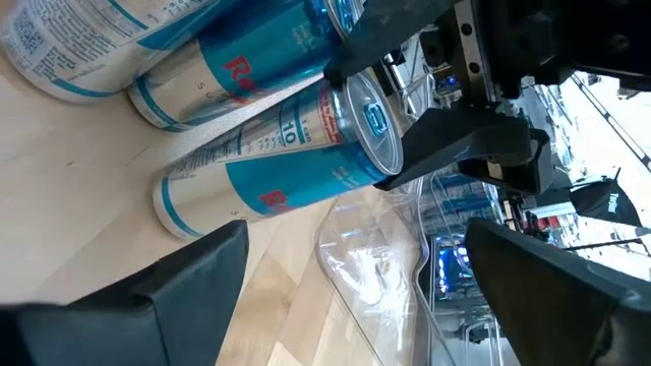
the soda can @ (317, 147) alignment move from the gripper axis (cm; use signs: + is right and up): -1.3, 2.1
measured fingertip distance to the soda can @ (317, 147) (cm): 4.4
